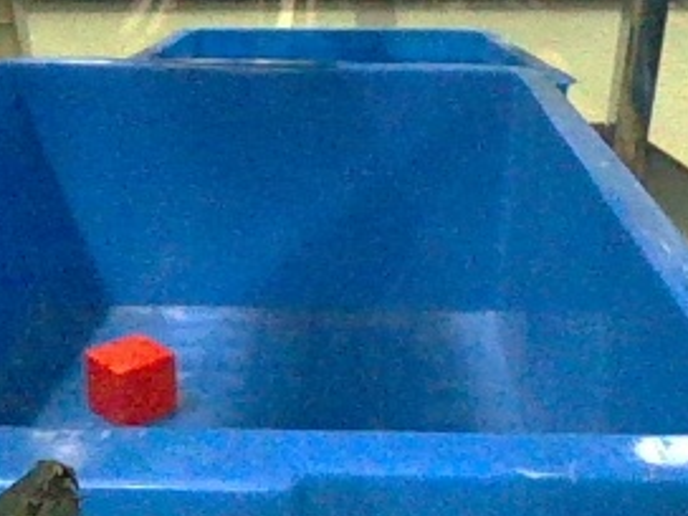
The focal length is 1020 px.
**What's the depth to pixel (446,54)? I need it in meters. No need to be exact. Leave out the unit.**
1.05

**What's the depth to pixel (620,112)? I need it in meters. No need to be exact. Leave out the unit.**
1.06

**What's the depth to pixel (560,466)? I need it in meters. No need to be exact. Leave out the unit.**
0.20

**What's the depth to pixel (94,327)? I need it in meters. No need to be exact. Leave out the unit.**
0.67

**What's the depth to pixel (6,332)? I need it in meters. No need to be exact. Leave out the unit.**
0.61

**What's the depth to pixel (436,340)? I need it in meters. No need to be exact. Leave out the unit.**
0.65

